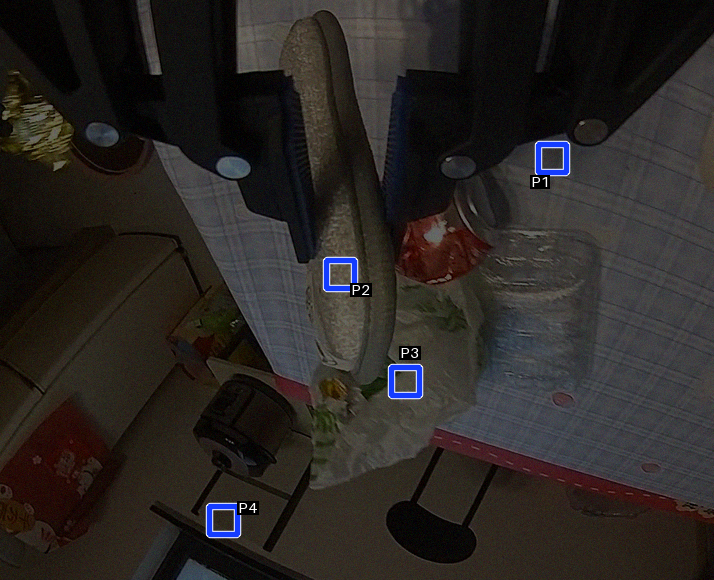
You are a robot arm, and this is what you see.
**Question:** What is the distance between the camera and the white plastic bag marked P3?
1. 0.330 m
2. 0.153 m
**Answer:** 1. 0.330 m

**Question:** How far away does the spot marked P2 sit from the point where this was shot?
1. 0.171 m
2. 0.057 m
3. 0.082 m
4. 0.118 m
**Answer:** 4. 0.118 m

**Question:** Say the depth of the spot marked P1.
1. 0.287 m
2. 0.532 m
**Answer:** 1. 0.287 m

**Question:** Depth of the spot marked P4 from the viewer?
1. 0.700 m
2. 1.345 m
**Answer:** 2. 1.345 m

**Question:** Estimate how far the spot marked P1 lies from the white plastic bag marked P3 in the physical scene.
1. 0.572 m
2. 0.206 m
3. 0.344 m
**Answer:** 2. 0.206 m

